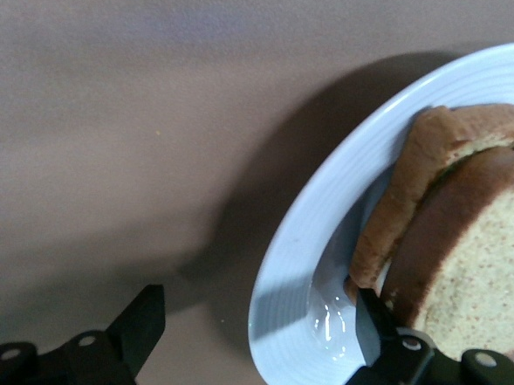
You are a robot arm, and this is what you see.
finger alignment to the slice at pixel (x=472, y=279) (cm): right 7.9; up 3.0
gripper-frame vertical shift to the plate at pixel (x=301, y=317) (cm): down 0.4
lateral correction for the plate: right
